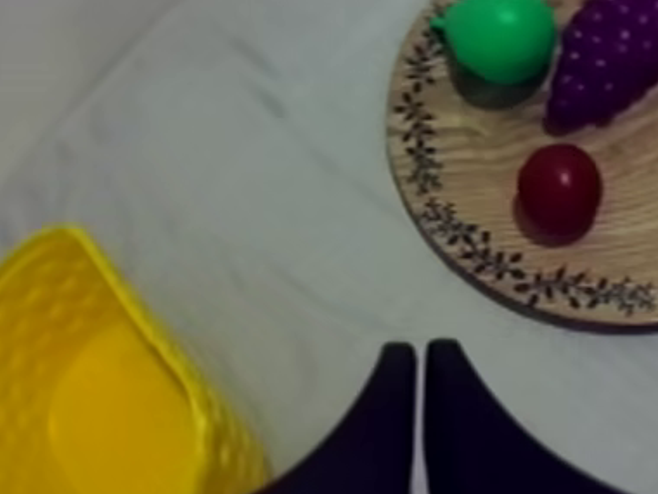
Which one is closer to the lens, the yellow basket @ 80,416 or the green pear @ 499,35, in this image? the green pear
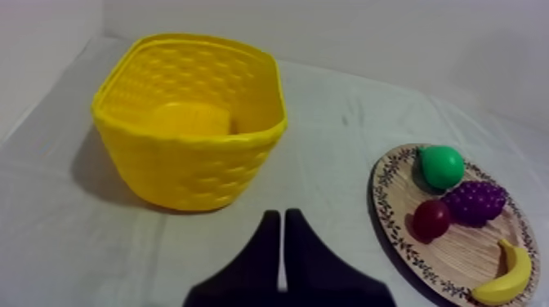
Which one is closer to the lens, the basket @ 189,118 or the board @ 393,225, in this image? the board
